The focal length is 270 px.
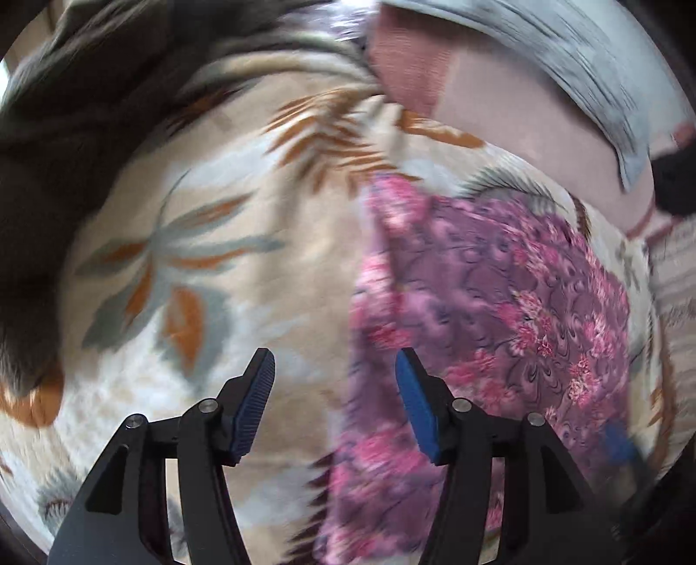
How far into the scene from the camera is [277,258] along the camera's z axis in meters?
0.169

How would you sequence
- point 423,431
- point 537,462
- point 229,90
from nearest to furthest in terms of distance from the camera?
1. point 537,462
2. point 423,431
3. point 229,90

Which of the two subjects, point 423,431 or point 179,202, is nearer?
point 423,431

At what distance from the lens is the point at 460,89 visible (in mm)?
252

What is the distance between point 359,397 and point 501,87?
395 mm

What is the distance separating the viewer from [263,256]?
0.546 ft

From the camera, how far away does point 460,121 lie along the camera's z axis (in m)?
0.292

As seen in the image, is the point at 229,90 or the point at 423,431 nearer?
the point at 423,431

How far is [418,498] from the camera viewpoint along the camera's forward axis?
0.131 metres

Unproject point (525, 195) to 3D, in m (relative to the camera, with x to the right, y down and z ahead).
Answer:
(0.248, -0.123, 0.277)

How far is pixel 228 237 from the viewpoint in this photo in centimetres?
16.5

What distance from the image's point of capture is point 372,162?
0.745ft

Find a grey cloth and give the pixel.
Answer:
(565, 56)

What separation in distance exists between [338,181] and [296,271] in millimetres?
90

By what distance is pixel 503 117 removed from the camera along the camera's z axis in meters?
0.267

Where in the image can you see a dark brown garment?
(74, 130)

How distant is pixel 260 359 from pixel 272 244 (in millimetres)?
90

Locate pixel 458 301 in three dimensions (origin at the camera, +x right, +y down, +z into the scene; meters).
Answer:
(0.084, 0.010, 0.176)

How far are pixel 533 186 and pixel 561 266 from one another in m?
0.155
